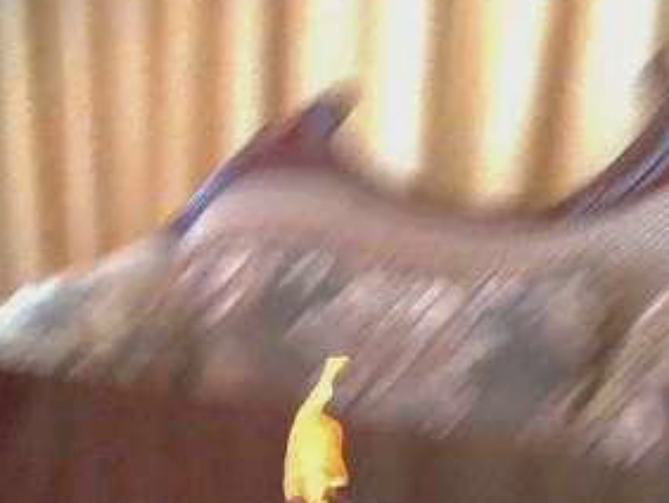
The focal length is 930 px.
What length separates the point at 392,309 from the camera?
4.262 feet

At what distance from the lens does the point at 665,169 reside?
1.388 metres

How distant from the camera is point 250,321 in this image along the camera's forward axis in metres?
1.354

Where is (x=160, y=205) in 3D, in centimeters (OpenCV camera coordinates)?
(-41.5, -10.8, 219.1)

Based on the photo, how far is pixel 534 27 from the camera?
5.705ft

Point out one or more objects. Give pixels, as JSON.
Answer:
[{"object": "scrap", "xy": [321, 447]}]

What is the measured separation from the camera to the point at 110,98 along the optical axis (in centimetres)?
209.9

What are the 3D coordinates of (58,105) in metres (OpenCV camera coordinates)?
(-0.650, -0.342, 2.165)

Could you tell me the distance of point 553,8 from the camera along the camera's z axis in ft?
5.651

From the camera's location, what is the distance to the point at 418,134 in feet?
5.956

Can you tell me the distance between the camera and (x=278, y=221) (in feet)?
4.843

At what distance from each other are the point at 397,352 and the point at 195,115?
984mm

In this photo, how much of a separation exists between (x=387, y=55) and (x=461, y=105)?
17.6 cm
